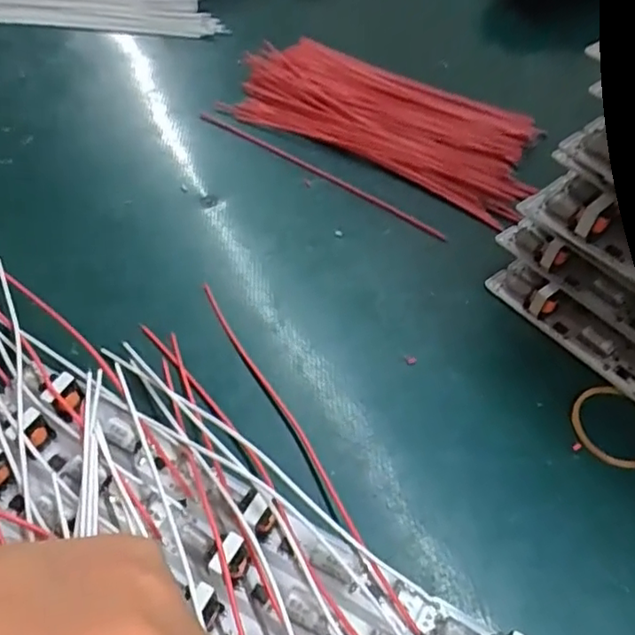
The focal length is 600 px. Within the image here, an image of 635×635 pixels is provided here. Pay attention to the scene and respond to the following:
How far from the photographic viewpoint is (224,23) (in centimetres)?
37.6

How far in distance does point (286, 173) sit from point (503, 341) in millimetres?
128

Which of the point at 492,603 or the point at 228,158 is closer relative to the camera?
the point at 492,603

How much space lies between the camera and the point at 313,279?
0.794 feet

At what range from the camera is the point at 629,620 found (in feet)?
0.566

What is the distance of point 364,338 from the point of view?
22.6 cm

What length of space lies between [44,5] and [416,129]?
24.2 centimetres

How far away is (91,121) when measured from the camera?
0.302 meters

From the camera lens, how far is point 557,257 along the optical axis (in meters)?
0.229

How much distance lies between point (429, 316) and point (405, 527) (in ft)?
0.277

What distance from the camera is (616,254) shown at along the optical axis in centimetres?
20.3

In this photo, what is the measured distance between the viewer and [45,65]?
340 millimetres

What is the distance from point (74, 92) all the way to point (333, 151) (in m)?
0.142

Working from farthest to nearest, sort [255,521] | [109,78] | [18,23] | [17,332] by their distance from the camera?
[18,23] → [109,78] → [17,332] → [255,521]

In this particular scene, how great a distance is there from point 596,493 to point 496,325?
0.235 feet

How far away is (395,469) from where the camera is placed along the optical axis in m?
0.197

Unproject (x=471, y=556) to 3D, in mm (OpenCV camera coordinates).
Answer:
(47, 73, 183)

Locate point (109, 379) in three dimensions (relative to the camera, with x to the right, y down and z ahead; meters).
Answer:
(-0.069, 0.020, 0.200)

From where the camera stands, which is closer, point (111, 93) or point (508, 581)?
point (508, 581)

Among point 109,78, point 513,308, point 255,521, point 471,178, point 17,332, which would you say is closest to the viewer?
point 255,521

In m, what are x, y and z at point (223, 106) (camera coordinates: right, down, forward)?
(-0.050, -0.111, 0.318)

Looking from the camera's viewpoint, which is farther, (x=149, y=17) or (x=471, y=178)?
(x=149, y=17)

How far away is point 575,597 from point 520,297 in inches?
4.39
